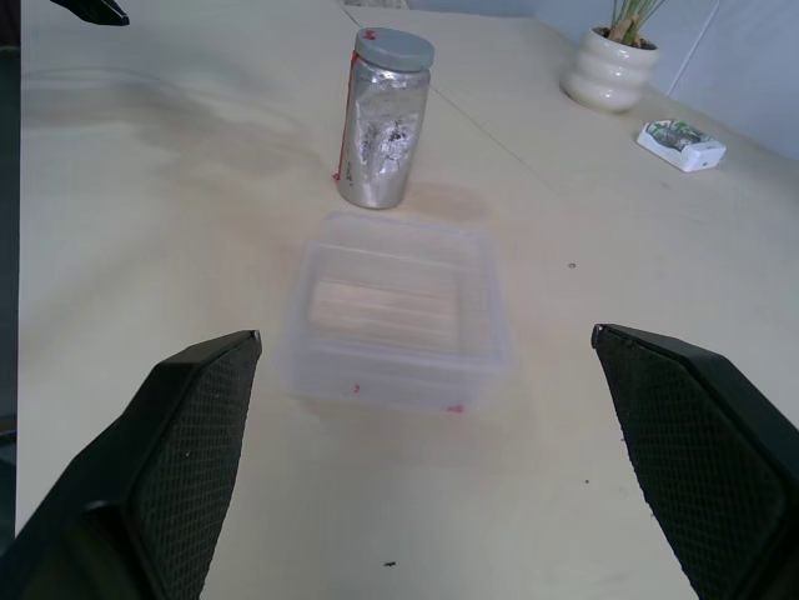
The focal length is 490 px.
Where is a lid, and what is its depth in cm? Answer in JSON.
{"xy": [397, 50], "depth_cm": 29.6}
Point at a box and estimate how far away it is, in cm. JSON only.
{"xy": [681, 144], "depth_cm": 52.9}
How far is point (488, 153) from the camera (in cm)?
46.4
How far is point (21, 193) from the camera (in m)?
0.30
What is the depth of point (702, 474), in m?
0.07
